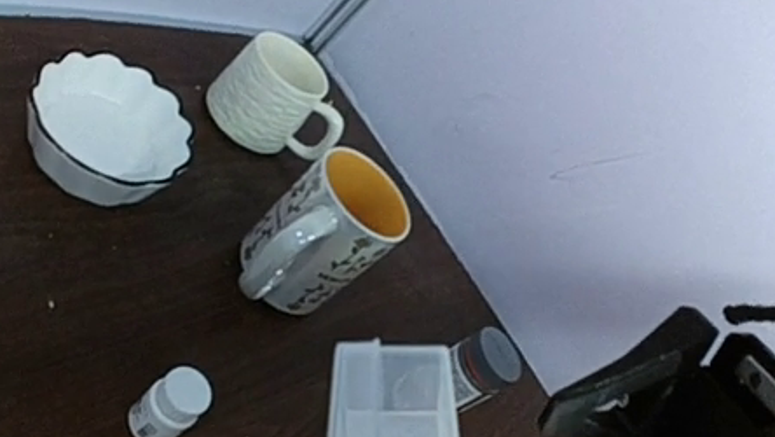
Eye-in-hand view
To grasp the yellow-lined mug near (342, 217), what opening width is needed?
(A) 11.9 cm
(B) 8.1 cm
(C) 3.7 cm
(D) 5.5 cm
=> B
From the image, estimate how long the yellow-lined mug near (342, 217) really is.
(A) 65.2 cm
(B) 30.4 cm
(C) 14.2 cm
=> C
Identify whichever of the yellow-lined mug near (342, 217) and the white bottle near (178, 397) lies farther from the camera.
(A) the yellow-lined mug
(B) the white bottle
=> A
